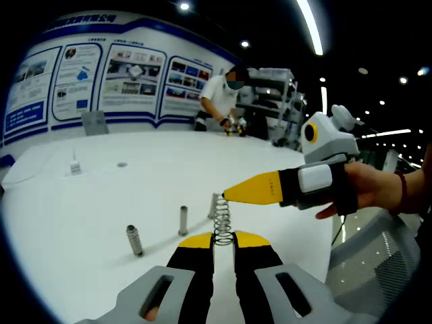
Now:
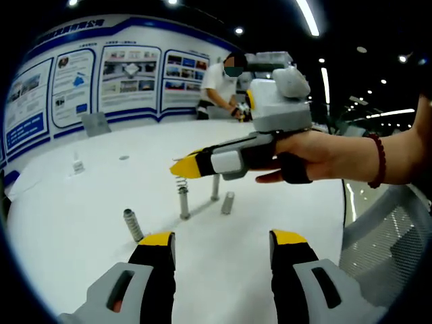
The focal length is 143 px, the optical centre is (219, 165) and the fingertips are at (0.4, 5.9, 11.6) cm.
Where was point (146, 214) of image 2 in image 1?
[146, 229]
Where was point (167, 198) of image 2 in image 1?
[165, 214]
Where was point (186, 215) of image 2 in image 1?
[184, 232]
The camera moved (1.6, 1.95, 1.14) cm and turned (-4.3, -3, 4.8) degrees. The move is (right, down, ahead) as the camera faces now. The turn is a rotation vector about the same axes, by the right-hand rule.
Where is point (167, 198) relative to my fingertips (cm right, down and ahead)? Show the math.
Match in image 1: (165, 214)
Lens distortion: small
Corrected for the turn = (165, 214) rotated by (4.3, 3, -4.8) degrees = (178, 205)
Parallax in x = 178 - 167 = 11 px
Pixels from centre = 178 - 219 = -41 px
Depth = (focal length · move right - pixels from centre · move ahead) / parallax = (143 · 1.6 - (-41) · 1.14) / 11 = (228.8 - (-46.74)) / 11 = 275.54 / 11 = 25.0 cm
Right of the camera ≈ -9.9 cm
Down from the camera ≈ 6.2 cm
From the fingertips = (right, down, depth) - fingertips = (-9.9, 6.2, 25.0) - (0.4, 5.9, 11.6) = (-10.3, 0.3, 13.4) cm
Between the fingers? no
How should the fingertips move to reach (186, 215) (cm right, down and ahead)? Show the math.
Match in image 1: (184, 232)
Lens distortion: too large to triangulate
Depth by eye ≈ 21.7 cm
Right of the camera ≈ -5.3 cm
Down from the camera ≈ 8.1 cm
From the fingertips = (right, down, depth) - fingertips = (-5.3, 8.1, 21.7) - (0.4, 5.9, 11.6) = (-5.7, 2.2, 10.1) cm
Between the fingers? no
